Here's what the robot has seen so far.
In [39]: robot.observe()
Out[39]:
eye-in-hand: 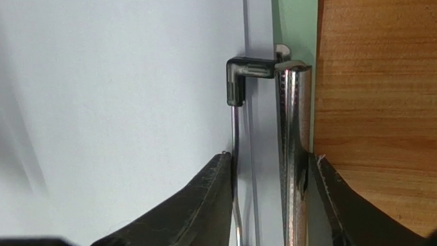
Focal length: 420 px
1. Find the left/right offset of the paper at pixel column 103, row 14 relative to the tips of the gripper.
left: 62 millimetres
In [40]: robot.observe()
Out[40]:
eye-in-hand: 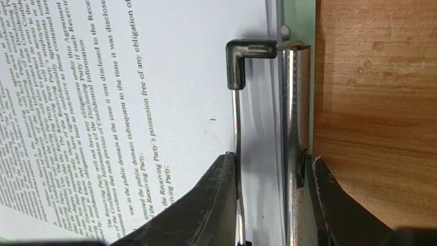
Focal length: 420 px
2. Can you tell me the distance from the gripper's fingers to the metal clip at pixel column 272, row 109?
24 millimetres
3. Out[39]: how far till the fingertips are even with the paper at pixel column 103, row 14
48 millimetres
